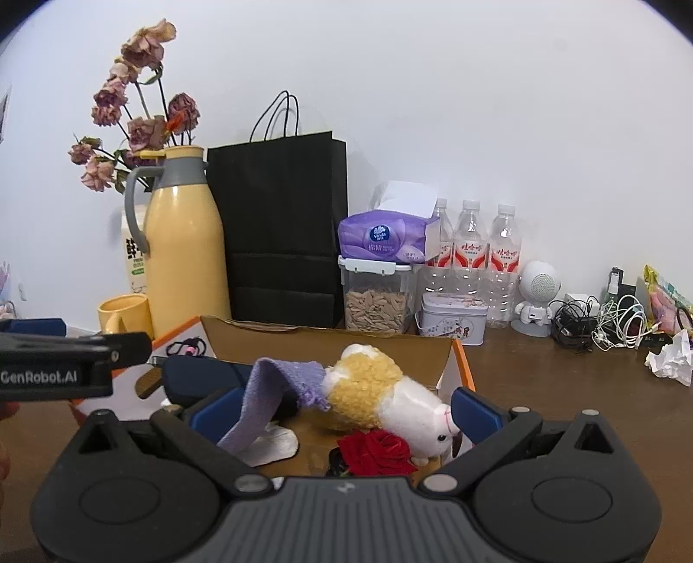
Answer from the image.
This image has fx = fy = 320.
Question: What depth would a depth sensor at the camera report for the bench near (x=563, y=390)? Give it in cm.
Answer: ~34.9 centimetres

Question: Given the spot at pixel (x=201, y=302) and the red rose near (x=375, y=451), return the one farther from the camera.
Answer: the spot at pixel (x=201, y=302)

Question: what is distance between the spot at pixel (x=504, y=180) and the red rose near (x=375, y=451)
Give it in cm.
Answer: ~52.6 centimetres

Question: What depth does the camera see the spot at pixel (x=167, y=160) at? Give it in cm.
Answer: ~38.3 centimetres

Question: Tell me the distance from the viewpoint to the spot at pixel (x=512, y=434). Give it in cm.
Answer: ~7.3 centimetres

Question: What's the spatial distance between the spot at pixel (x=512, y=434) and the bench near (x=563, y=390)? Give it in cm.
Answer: ~37.5 centimetres

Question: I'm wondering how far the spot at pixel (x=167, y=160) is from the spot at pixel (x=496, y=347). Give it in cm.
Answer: ~58.7 centimetres

